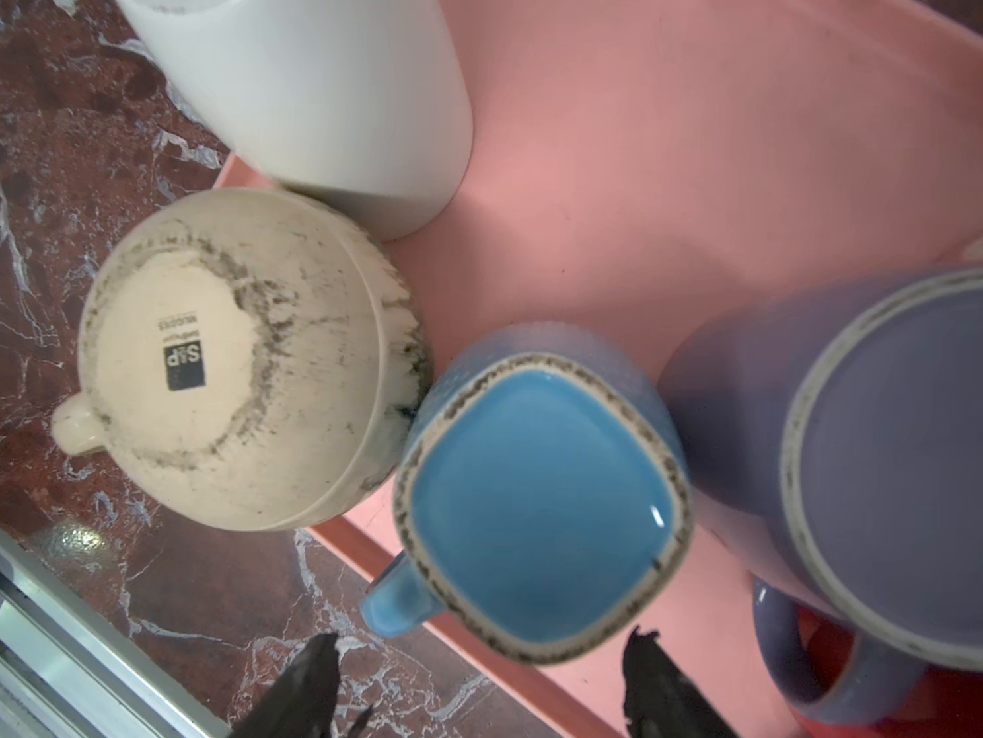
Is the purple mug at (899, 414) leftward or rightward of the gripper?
right
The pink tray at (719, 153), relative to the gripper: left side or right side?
right
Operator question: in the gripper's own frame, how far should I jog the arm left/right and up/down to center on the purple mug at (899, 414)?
right 8.4 cm and up 4.6 cm
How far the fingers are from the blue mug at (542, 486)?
roughly 3.9 cm
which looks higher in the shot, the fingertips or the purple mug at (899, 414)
the purple mug at (899, 414)
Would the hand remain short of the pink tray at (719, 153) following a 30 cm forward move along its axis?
no
